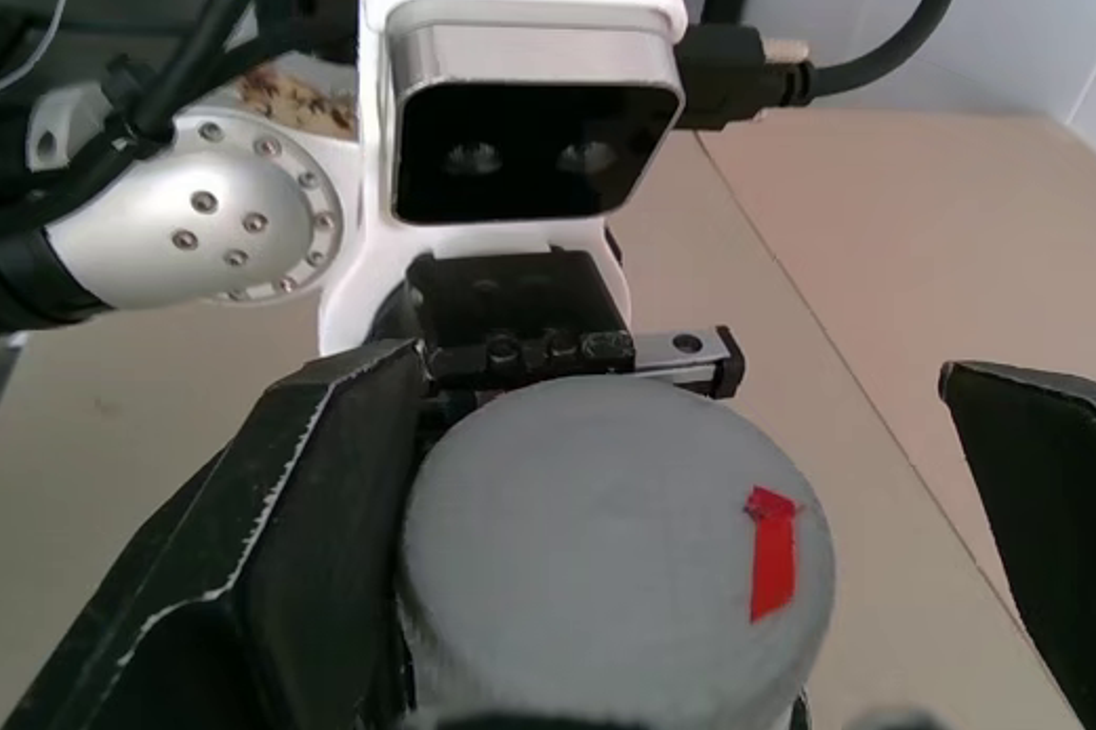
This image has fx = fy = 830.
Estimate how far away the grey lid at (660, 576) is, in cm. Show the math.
Physical size ≈ 4.5 cm
Opposite edges: (406, 509), (829, 621)
Size in the image = √((829 − 406)² + (621 − 509)²) = 438 px
Depth = focal length × physical size ÷ size in the image = 830 × 4.5 ÷ 438 = 8.5 cm
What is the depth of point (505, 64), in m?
0.113
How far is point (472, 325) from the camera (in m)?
0.142
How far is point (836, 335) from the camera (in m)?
0.490
